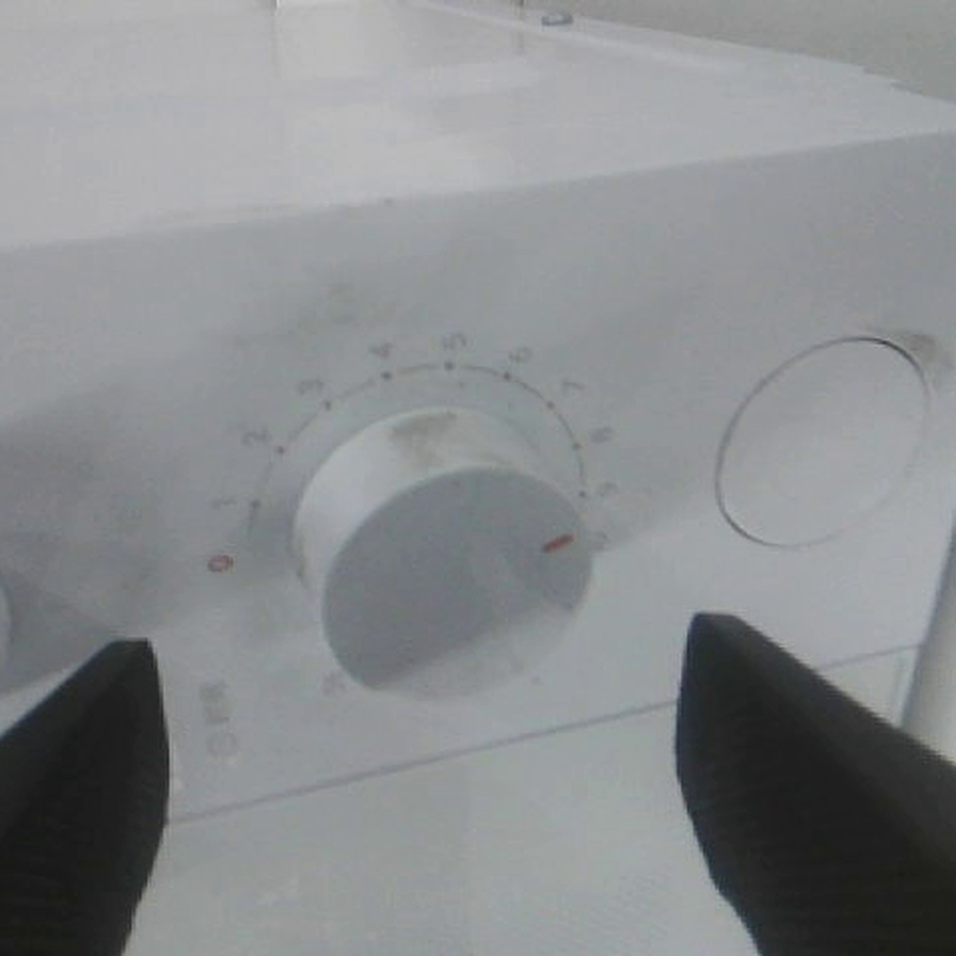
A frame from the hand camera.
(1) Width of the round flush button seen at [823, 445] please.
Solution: 34mm
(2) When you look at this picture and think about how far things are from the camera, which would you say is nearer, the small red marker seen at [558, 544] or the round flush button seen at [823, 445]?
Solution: The small red marker
